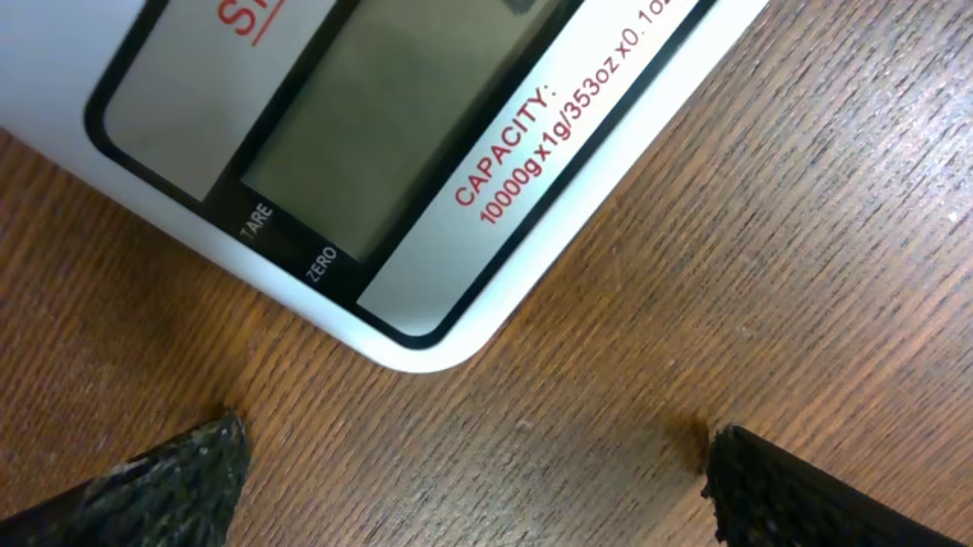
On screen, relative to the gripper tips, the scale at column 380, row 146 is higher.
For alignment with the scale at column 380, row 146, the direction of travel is left.
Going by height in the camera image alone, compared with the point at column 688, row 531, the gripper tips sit higher.
